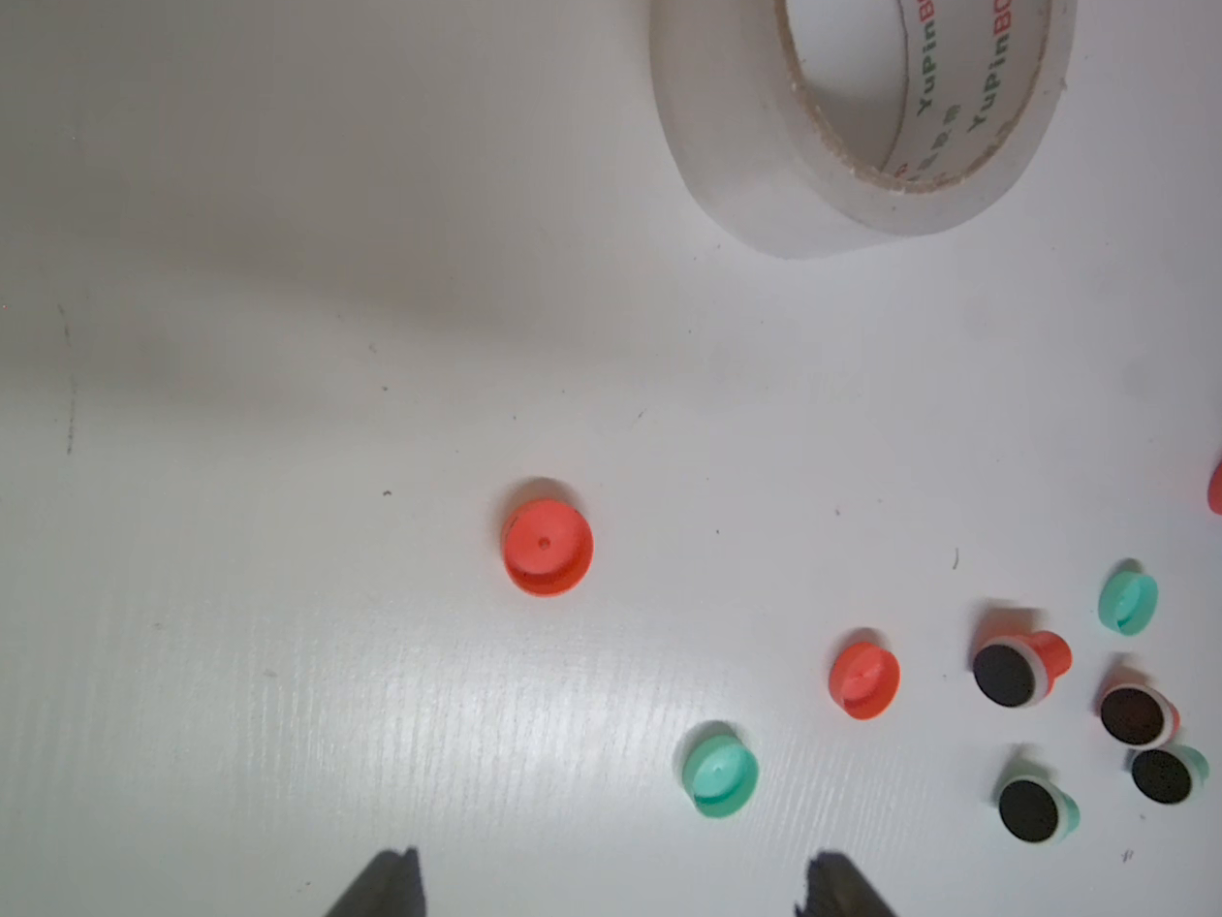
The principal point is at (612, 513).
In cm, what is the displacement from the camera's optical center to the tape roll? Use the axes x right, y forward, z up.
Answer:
(3.8, 15.5, 7.7)
